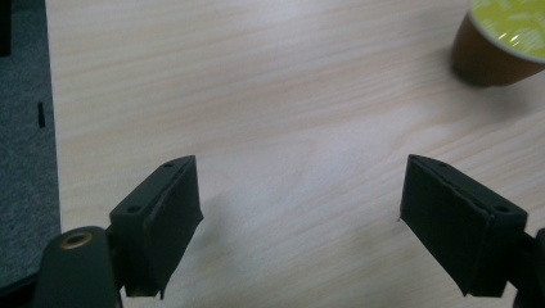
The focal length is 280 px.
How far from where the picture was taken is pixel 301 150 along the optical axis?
0.13m

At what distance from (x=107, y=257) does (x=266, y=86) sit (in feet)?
0.36

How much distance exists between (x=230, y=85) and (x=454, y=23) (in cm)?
14.0

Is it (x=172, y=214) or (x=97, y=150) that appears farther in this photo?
(x=97, y=150)

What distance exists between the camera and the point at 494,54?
0.12m

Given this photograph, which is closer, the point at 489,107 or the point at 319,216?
the point at 319,216

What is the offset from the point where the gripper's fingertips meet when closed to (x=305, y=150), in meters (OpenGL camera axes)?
(0.006, 0.009, -0.019)

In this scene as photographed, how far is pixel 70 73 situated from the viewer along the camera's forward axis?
14.5cm

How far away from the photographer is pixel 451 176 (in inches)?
3.02

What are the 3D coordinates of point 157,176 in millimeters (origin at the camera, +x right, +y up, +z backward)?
(-33, -6, -81)

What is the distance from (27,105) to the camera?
917 millimetres

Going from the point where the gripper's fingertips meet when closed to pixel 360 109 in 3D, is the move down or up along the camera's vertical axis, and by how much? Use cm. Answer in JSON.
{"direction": "up", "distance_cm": 3.0}

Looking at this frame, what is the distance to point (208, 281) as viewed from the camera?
0.11 metres

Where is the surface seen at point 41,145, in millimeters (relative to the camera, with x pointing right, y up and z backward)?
(-723, 27, -866)

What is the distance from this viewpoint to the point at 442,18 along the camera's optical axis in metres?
0.17

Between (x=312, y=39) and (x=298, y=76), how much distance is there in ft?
0.09

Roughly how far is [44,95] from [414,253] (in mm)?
1191

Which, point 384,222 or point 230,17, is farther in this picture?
point 230,17

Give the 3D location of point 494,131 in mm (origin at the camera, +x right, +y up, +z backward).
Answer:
(111, 11, -139)

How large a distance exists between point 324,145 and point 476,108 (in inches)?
3.31

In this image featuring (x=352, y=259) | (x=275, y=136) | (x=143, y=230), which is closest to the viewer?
(x=143, y=230)

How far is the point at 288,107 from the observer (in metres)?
0.14

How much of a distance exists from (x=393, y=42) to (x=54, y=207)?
97.3 centimetres

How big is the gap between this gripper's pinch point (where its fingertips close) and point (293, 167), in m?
0.01

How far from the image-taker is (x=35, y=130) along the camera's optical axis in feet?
2.90

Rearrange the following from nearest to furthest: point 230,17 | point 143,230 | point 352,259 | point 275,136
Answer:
point 143,230 < point 352,259 < point 275,136 < point 230,17

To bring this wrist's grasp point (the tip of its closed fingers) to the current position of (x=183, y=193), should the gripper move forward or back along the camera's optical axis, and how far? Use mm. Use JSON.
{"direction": "back", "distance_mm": 30}
